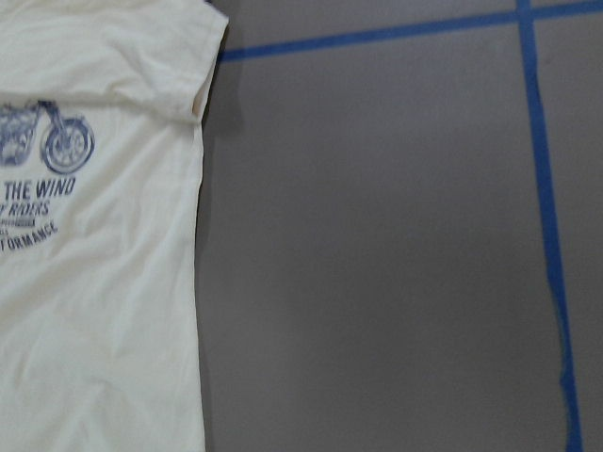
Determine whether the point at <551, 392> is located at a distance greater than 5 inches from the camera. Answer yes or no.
Yes
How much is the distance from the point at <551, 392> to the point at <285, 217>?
8.3 inches
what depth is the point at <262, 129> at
13.4 inches
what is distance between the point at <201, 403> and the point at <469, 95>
11.6 inches
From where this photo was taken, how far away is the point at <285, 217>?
12.8 inches
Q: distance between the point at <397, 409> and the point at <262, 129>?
8.8 inches
